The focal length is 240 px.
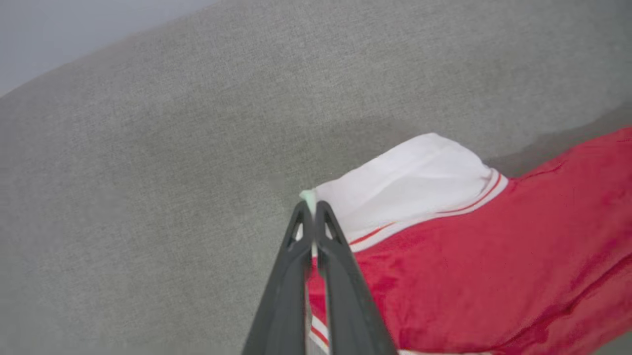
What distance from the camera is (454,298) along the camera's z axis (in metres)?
0.207

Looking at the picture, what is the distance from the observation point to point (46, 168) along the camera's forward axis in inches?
8.29

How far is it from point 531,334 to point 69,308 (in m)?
0.421

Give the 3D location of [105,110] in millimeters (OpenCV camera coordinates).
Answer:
(-190, -54, 214)

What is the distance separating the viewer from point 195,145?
0.695ft

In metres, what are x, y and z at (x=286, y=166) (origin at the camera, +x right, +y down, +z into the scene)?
(-0.024, -0.003, 0.212)

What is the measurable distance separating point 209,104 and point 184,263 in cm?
14.1

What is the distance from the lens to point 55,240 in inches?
8.15

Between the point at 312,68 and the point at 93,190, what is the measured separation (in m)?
0.225

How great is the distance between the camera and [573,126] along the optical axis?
229 millimetres

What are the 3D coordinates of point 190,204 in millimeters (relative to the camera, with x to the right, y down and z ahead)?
(-107, 30, 209)

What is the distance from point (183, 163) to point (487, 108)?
28.3 centimetres

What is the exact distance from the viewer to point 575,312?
205 mm

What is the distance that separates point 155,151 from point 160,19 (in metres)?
0.129

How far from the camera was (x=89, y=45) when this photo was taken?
0.221 metres

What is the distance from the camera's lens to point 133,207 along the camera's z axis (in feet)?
0.682

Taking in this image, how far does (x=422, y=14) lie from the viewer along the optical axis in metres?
0.231

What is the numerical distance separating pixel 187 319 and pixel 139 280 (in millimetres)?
54
